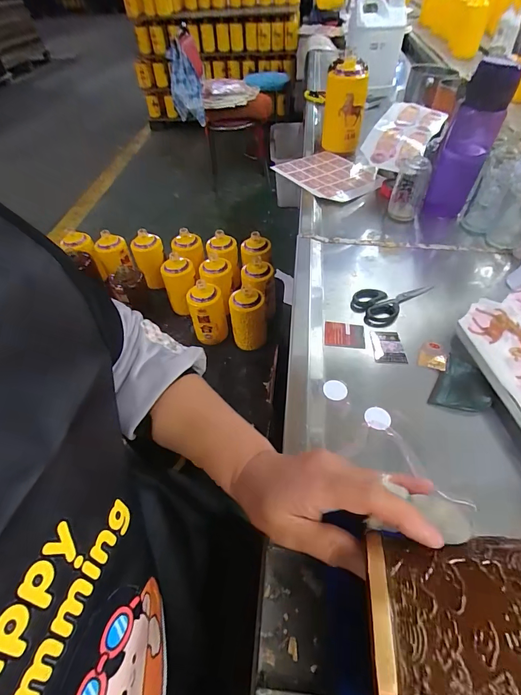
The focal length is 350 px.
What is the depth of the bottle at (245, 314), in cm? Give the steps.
Opposite edges: (244, 287), (253, 350)
Actual size across the view ≈ 16.4 cm
Size in the image = √((253 − 244)² + (350 − 287)²) = 64 px
Distance from the camera = focal length × actual size ÷ size in the image = 350 × 16.4 ÷ 64 = 89.7 cm
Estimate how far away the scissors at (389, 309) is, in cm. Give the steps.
Opposite edges: (354, 294), (428, 291)
Actual size across the view ≈ 10.8 cm
Size in the image = √((428 − 354)² + (294 − 291)²) = 74 px
Distance from the camera = focal length × actual size ÷ size in the image = 350 × 10.8 ÷ 74 = 51.1 cm
